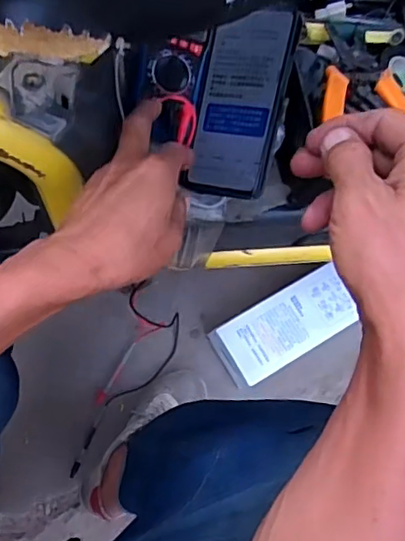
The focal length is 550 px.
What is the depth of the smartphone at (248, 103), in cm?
51.3
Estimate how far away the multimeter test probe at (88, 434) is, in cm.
87.2
